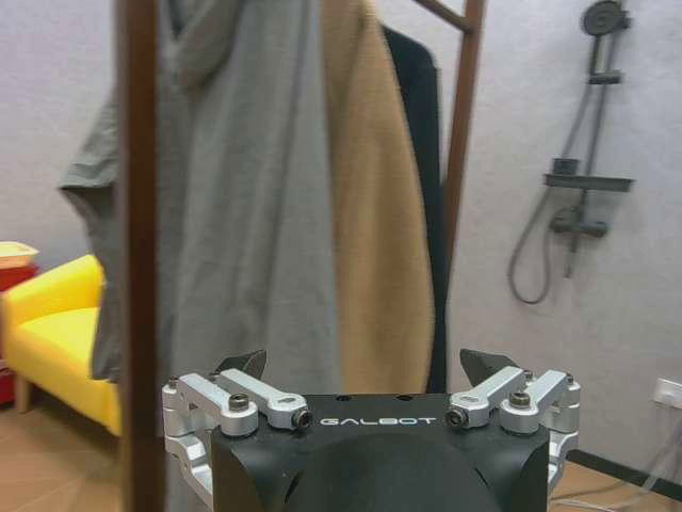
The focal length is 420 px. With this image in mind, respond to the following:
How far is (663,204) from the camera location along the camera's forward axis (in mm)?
1467

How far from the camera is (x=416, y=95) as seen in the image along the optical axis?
49.2 cm

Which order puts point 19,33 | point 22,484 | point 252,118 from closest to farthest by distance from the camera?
point 252,118, point 22,484, point 19,33

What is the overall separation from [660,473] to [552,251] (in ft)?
2.967

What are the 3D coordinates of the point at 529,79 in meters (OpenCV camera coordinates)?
(0.730, -0.717, 1.635)

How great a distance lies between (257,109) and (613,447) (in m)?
1.905

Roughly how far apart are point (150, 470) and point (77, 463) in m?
1.145

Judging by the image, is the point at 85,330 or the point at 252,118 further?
the point at 85,330

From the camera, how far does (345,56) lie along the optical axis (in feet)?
1.269

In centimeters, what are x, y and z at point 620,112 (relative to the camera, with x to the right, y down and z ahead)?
(100.2, -54.0, 150.0)

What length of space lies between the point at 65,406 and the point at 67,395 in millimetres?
352

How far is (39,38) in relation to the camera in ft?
5.609

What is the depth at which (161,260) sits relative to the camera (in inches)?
17.26

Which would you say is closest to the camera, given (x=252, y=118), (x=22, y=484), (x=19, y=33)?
(x=252, y=118)

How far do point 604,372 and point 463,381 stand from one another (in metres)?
0.544

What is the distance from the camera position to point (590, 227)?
1546 mm

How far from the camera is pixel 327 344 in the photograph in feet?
1.232

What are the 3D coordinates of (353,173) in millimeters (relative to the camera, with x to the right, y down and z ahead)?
(10, -83, 393)

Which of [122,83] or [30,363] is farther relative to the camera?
[30,363]

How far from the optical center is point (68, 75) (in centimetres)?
181.7

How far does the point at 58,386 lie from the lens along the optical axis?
4.680ft

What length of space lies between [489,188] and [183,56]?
156.9 cm
